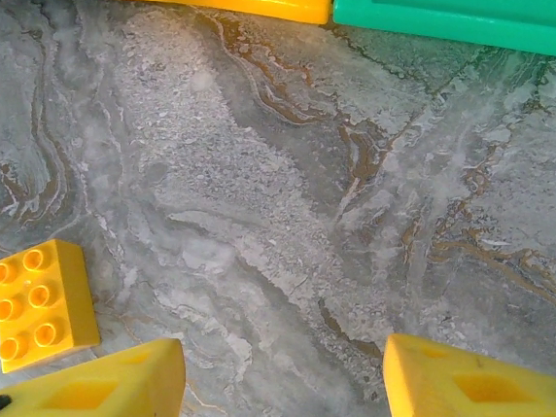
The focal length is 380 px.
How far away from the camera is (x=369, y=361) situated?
0.499ft

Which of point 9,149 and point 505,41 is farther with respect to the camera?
point 9,149

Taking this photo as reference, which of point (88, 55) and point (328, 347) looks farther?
point (88, 55)

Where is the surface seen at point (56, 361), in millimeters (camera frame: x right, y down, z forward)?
(-100, 69, 169)

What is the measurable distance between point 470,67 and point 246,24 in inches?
4.63

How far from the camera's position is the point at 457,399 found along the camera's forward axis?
0.06 metres

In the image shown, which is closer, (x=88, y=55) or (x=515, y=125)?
(x=515, y=125)

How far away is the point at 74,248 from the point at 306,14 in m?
0.15

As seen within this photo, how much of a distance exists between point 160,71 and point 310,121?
0.09 meters

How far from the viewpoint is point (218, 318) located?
0.542 ft

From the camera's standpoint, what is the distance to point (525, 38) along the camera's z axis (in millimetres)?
150

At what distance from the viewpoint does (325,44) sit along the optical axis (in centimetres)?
19.7

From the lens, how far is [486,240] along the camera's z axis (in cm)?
15.9

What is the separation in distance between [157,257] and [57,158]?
81 mm

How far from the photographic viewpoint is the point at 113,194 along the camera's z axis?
7.44 inches

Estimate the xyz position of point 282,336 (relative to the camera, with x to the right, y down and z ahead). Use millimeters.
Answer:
(2, 54, 159)

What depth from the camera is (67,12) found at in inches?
8.96

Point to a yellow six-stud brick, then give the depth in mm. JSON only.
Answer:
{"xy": [41, 303], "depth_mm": 157}
